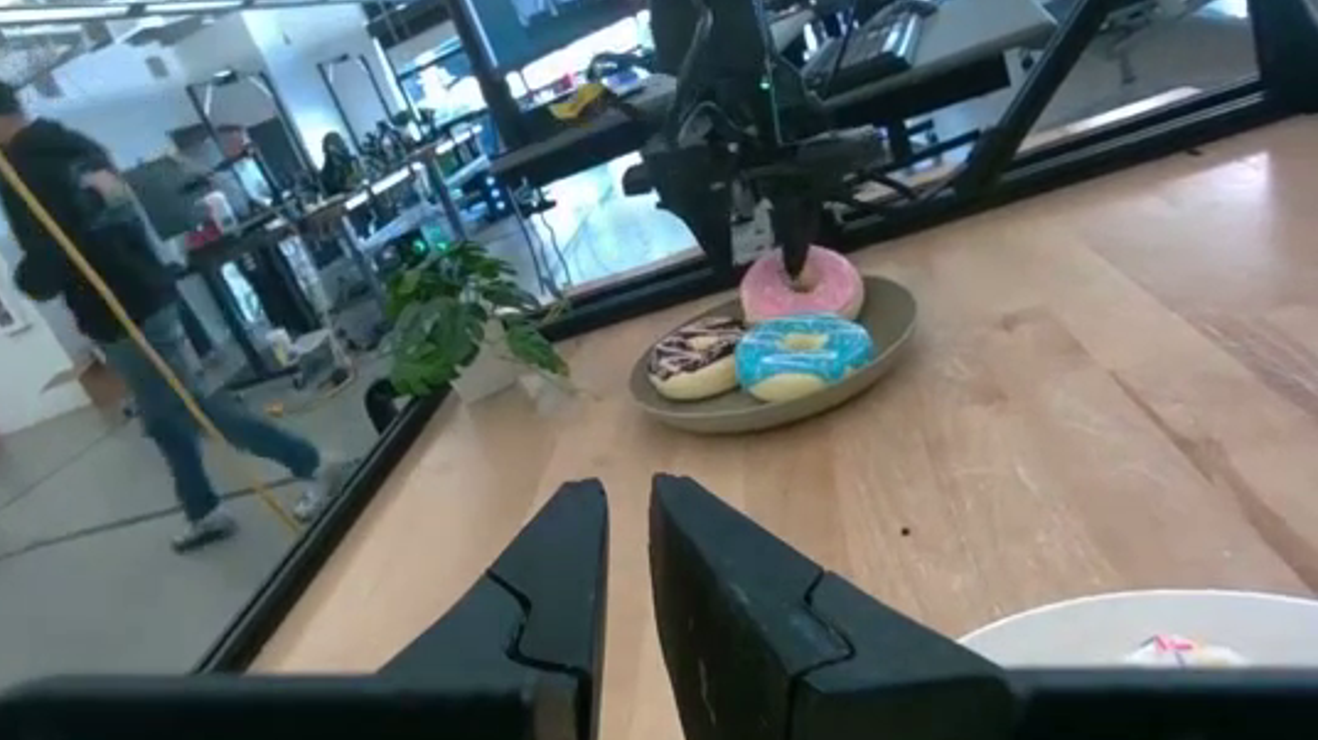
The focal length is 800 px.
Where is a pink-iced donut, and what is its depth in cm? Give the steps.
Pixel: (837, 291)
Endpoints: (740, 287), (861, 281)
Size in the image = √((861 − 740)² + (287 − 281)²) = 121 px
Actual size ≈ 8.1 cm
Depth = focal length × actual size ÷ size in the image = 800 × 8.1 ÷ 121 = 53.6 cm
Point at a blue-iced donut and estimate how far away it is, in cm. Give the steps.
Pixel: (802, 350)
Endpoints: (739, 367), (870, 345)
Size in the image = √((870 − 739)² + (367 − 345)²) = 133 px
Actual size ≈ 7.9 cm
Depth = focal length × actual size ÷ size in the image = 800 × 7.9 ÷ 133 = 47.5 cm
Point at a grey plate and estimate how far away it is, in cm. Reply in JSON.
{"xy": [726, 414], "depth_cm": 47.8}
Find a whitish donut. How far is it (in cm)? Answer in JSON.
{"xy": [694, 352], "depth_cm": 55.5}
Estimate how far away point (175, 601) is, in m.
2.457
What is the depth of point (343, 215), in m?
4.159
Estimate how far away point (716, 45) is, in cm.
46.4
